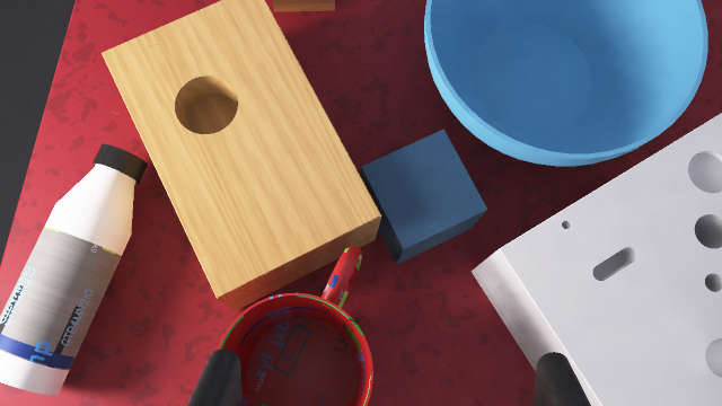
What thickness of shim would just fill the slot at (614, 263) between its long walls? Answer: 0.009 m
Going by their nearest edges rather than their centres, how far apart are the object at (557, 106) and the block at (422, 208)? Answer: 0.010 m
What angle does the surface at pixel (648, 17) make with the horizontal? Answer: 64 degrees
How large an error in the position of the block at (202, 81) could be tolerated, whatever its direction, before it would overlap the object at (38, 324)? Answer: 0.008 m
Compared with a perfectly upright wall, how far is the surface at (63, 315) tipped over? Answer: 49 degrees
